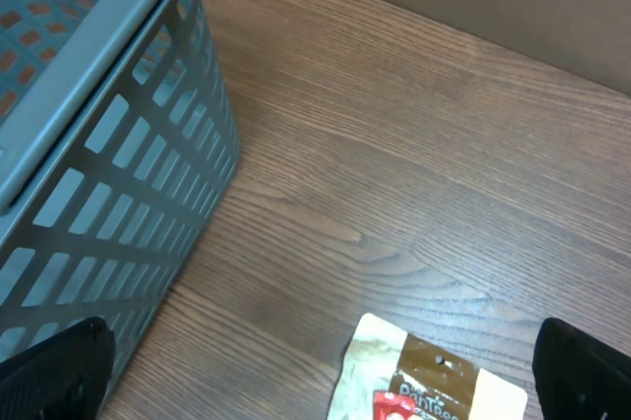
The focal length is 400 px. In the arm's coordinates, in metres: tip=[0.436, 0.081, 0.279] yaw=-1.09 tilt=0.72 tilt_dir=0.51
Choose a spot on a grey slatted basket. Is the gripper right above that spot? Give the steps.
Grey slatted basket: pixel (77, 208)
Spot straight below the gripper: (324, 318)
Offset right in the picture ~ -0.109 m
Offset up in the picture ~ 0.050 m
Picture right, in the arm's axes = (cos(yaw), sin(yaw)) = (cos(-1.09), sin(-1.09)) = (0.462, -0.887)
Picture up, in the arm's axes = (-sin(yaw), cos(yaw)) = (0.887, 0.462)
Move = offset right * picture right + offset up * picture up = -0.109 * (0.462, -0.887) + 0.050 * (0.887, 0.462) = (-0.006, 0.120) m
Target = tip + move = (0.436, 0.081) + (-0.006, 0.120) = (0.430, 0.201) m
Distance to move = sqrt((-0.006)**2 + 0.120**2) = 0.120 m
Lined up (within 0.02 m)? 0.120 >= 0.02, so no
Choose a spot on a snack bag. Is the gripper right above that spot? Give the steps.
Snack bag: pixel (397, 365)
Spot straight below the gripper: (324, 318)
Offset right in the picture ~ 0.065 m
Offset up in the picture ~ -0.040 m
Picture right, in the arm's axes = (cos(yaw), sin(yaw)) = (cos(-1.09), sin(-1.09)) = (0.462, -0.887)
Picture up, in the arm's axes = (-sin(yaw), cos(yaw)) = (0.887, 0.462)
Move = offset right * picture right + offset up * picture up = 0.065 * (0.462, -0.887) + (-0.040) * (0.887, 0.462) = (-0.005, -0.076) m
Target = tip + move = (0.436, 0.081) + (-0.005, -0.076) = (0.431, 0.005) m
Distance to move = sqrt((-0.005)**2 + (-0.076)**2) = 0.076 m
Lined up (within 0.02 m)? 0.076 >= 0.02, so no
